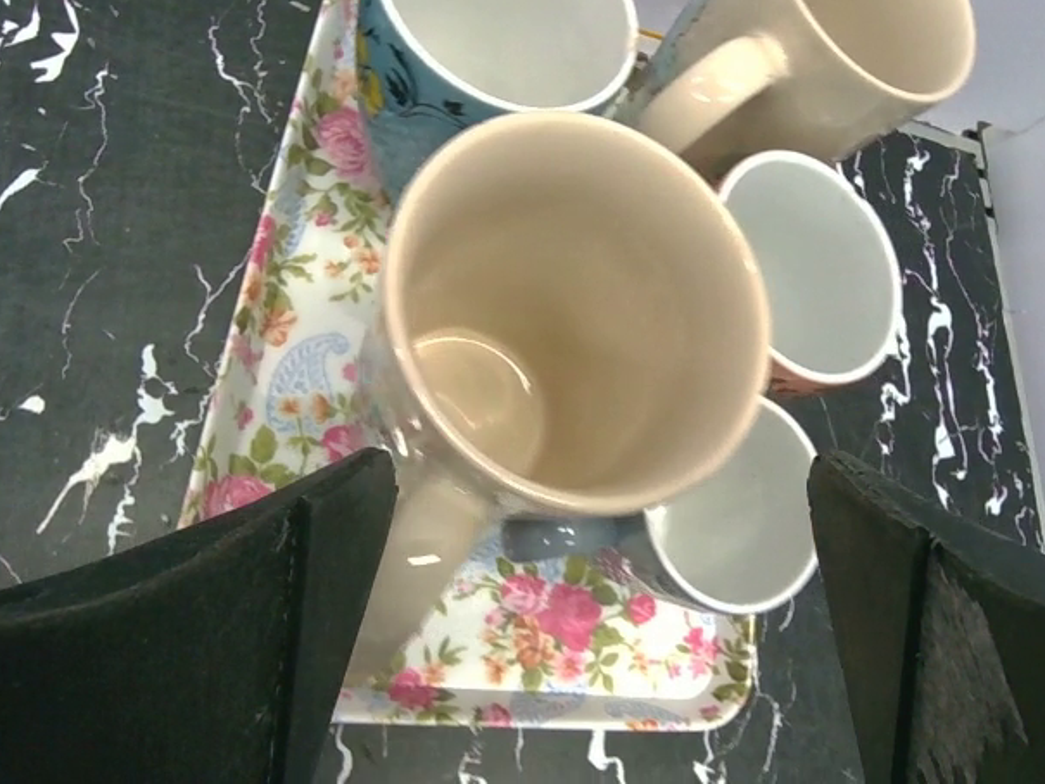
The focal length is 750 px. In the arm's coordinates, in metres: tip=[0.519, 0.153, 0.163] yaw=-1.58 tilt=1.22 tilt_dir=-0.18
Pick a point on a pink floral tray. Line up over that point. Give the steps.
Pink floral tray: at (544, 650)
Where the gripper would land: (436, 536)
Error right in the picture ≈ 0.042 m
Error up in the picture ≈ -0.041 m
Picture right, in the arm's axes = (cos(yaw), sin(yaw)) = (cos(-1.58), sin(-1.58)) = (-0.009, -1.000)
Picture up, in the arm's axes = (-sin(yaw), cos(yaw)) = (1.000, -0.009)
Move = error right × picture right + error up × picture up = 0.042 × (-0.009, -1.000) + (-0.041) × (1.000, -0.009) = (-0.041, -0.042) m
Goal = tip + move = (0.519, 0.153) + (-0.041, -0.042) = (0.478, 0.111) m
Length of the move = √((-0.041)² + (-0.042)²) = 0.059 m
Lined up already (within 0.02 m)? 0.059 ≥ 0.02, so no
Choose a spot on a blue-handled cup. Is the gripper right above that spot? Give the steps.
Blue-handled cup: at (498, 33)
Where the gripper would land: (436, 536)
Error right in the picture ≈ -0.009 m, ignoring height (the point only appears right of the landing spot because of the viewpoint)
Error up in the picture ≈ 0.155 m
Picture right, in the arm's axes = (cos(yaw), sin(yaw)) = (cos(-1.58), sin(-1.58)) = (-0.009, -1.000)
Picture up, in the arm's axes = (-sin(yaw), cos(yaw)) = (1.000, -0.009)
Move = error right × picture right + error up × picture up = -0.009 × (-0.009, -1.000) + 0.155 × (1.000, -0.009) = (0.155, 0.008) m
Goal = tip + move = (0.519, 0.153) + (0.155, 0.008) = (0.674, 0.161) m
Length of the move = √(0.155² + 0.008²) = 0.155 m
Lined up (within 0.02 m)? 0.155 ≥ 0.02, so no
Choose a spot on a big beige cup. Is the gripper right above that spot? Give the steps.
Big beige cup: at (819, 42)
Where the gripper would land: (436, 536)
Error right in the picture ≈ 0.074 m
Error up in the picture ≈ 0.136 m
Picture right, in the arm's axes = (cos(yaw), sin(yaw)) = (cos(-1.58), sin(-1.58)) = (-0.009, -1.000)
Picture up, in the arm's axes = (-sin(yaw), cos(yaw)) = (1.000, -0.009)
Move = error right × picture right + error up × picture up = 0.074 × (-0.009, -1.000) + 0.136 × (1.000, -0.009) = (0.135, -0.075) m
Goal = tip + move = (0.519, 0.153) + (0.135, -0.075) = (0.654, 0.078) m
Length of the move = √(0.135² + (-0.075)²) = 0.154 m
Lined up (within 0.02 m)? 0.154 ≥ 0.02, so no
